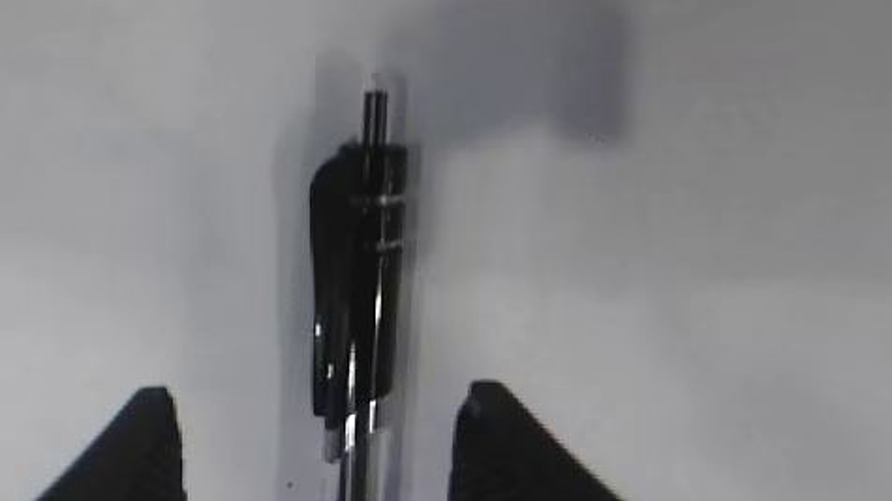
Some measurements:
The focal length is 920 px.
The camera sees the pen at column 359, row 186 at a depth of 5.9 inches.
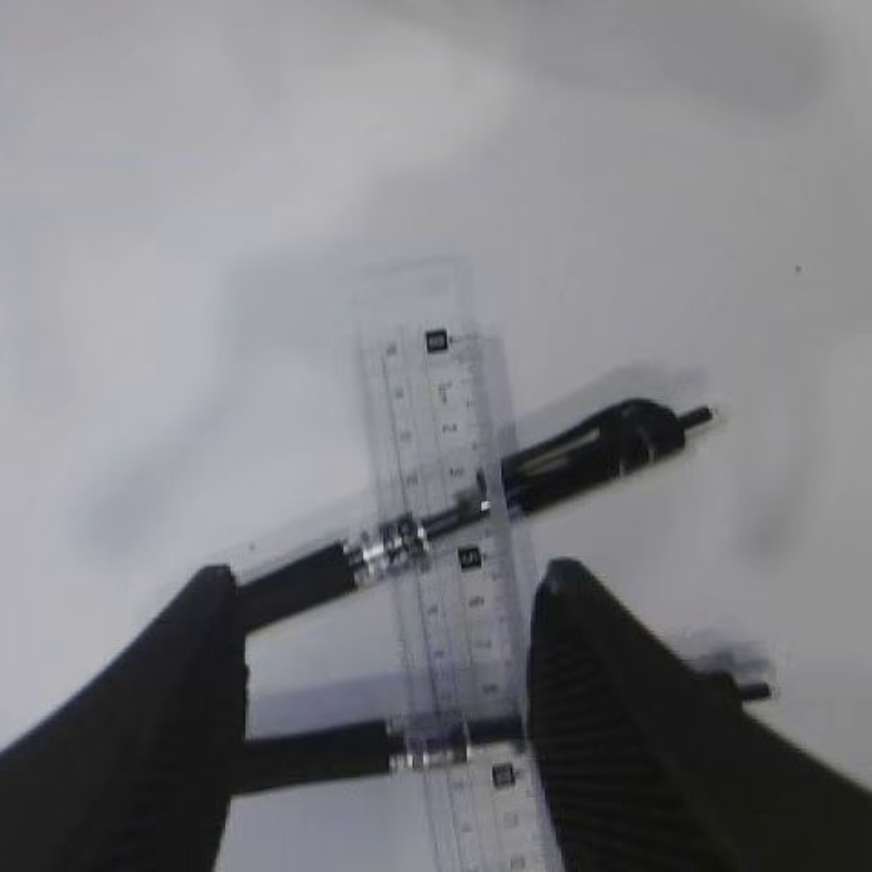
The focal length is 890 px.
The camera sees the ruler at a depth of 8.6 inches.
